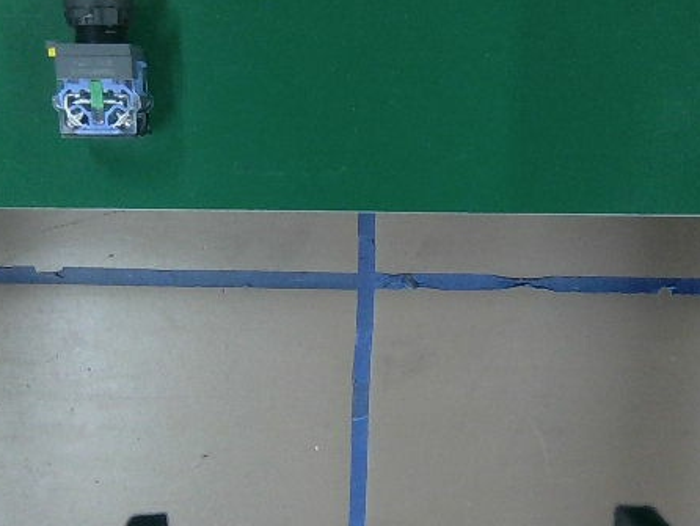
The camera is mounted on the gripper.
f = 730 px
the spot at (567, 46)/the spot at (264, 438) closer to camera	the spot at (567, 46)
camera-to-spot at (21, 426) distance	43.0 cm
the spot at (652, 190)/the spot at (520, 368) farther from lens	the spot at (520, 368)
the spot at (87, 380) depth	42.8 cm
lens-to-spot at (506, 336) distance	43.5 cm
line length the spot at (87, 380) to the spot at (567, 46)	32.0 cm
